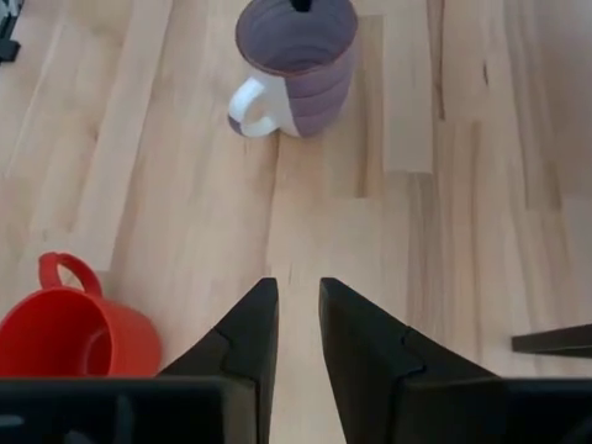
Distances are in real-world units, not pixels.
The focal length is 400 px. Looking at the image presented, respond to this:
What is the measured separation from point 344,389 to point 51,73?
48.3cm

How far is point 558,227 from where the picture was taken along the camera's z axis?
1.079 feet

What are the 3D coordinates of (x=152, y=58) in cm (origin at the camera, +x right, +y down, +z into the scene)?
(-15.4, -17.5, 41.8)

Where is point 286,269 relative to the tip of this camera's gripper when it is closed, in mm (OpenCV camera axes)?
(-10, 20, 222)

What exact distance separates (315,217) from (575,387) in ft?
1.008

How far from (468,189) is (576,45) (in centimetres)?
18.1

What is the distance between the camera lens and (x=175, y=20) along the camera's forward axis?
0.434 meters

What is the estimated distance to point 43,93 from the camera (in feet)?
1.358

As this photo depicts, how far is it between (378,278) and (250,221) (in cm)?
11.6

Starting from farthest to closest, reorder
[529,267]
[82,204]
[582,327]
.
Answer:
[82,204], [529,267], [582,327]

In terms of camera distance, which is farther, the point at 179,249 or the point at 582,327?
the point at 179,249

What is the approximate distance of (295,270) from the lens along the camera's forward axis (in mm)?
330

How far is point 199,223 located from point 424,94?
23.8 centimetres

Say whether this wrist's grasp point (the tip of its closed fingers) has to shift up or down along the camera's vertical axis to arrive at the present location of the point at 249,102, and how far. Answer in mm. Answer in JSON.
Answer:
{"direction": "up", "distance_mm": 105}

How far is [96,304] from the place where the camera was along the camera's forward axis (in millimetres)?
236

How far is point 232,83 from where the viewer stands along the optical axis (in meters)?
0.398

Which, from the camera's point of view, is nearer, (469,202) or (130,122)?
(469,202)

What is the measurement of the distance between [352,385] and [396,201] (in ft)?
0.914

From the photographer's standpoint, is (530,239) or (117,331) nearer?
(117,331)

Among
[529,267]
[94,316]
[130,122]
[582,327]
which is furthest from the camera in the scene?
[130,122]

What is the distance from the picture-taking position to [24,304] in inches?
9.40

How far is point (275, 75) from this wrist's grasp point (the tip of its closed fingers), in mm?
205

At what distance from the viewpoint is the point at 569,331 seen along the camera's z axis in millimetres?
231

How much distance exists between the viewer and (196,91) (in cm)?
39.8

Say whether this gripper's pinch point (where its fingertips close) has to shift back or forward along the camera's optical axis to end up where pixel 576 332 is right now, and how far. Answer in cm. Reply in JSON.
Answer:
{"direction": "forward", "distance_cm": 11.6}

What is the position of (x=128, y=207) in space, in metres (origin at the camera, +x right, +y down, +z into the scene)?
(-0.155, -0.013, 0.360)

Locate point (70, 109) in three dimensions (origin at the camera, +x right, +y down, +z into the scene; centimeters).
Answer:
(-23.7, -11.9, 40.4)
